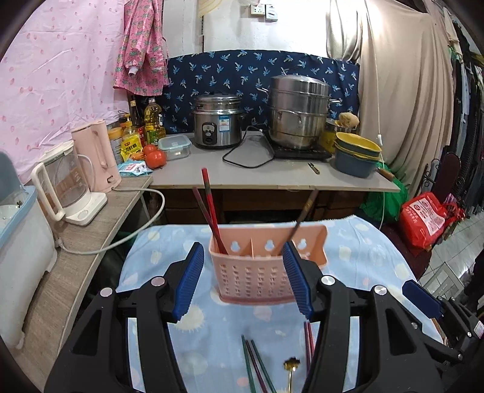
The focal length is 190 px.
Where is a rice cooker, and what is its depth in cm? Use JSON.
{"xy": [217, 112], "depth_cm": 76.9}
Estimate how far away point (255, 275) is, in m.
0.260
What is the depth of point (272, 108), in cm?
74.3
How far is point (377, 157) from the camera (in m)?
0.614
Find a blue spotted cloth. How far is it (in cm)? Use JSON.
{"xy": [237, 73], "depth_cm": 88.8}
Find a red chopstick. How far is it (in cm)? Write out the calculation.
Pixel: (207, 180)
Edge pixels: (203, 168), (216, 230)
Size in pixels = √((216 − 203)² + (230 − 168)²) = 63 px
Physical size ≈ 9.5 cm
Depth = focal length × physical size / size in pixels = 190 × 9.5 / 63 = 28.7 cm
